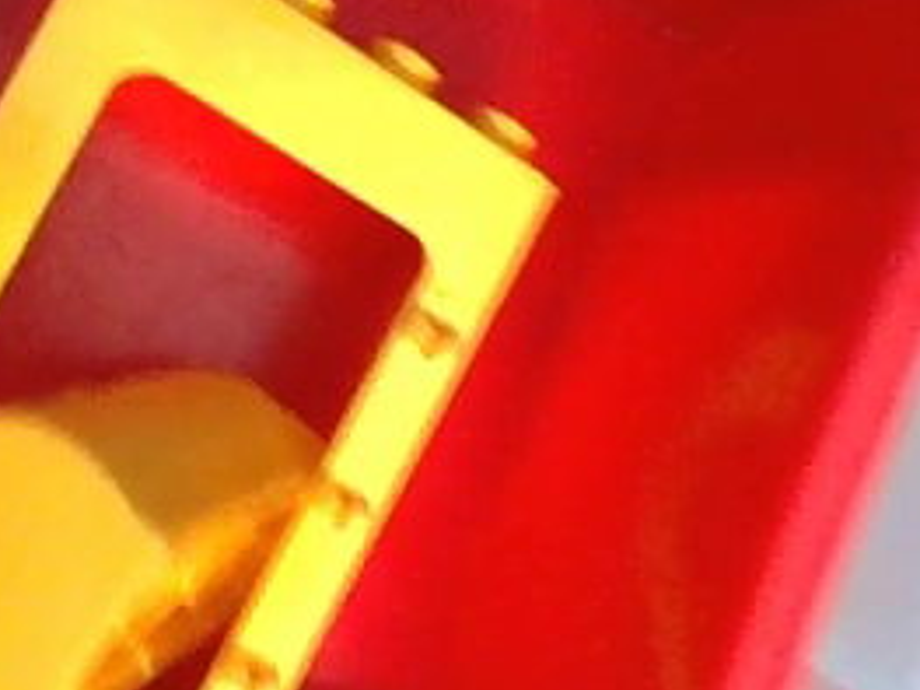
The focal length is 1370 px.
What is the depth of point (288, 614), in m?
0.174
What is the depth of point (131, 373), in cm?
19.2
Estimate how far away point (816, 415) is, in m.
0.154
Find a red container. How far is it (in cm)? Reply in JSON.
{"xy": [778, 155], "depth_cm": 17.8}
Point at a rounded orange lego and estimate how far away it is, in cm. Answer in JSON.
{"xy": [78, 548], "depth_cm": 15.1}
